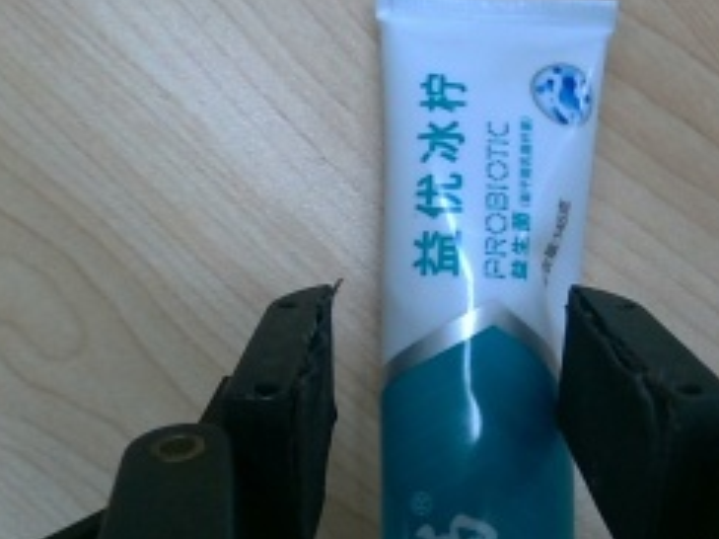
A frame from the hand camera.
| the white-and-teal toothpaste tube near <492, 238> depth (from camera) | 11 cm |
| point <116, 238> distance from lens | 13 cm |
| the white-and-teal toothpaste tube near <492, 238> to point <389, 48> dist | 4 cm |
